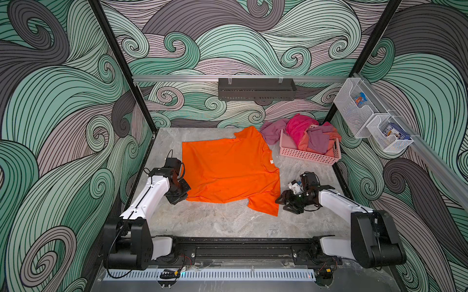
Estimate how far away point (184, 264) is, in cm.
70.7
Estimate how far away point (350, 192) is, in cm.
98.8
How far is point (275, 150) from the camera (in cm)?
112.1
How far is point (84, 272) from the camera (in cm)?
68.0
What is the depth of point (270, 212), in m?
0.873
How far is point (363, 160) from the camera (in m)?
0.907
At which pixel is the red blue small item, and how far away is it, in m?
(361, 99), 0.841 m
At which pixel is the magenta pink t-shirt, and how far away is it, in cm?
(297, 126), 108.9 cm
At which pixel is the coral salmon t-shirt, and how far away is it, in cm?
(334, 136), 108.7 cm
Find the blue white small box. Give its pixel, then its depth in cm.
(390, 128), 68.4 cm
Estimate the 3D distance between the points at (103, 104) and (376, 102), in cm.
121.4
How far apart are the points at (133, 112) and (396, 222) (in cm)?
138.1
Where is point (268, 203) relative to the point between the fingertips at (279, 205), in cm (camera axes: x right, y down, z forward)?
-5.3, 0.1, 2.8
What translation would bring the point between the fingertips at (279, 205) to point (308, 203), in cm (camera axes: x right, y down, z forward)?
8.1, -5.5, -13.5
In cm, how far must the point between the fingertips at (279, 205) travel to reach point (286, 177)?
17.9
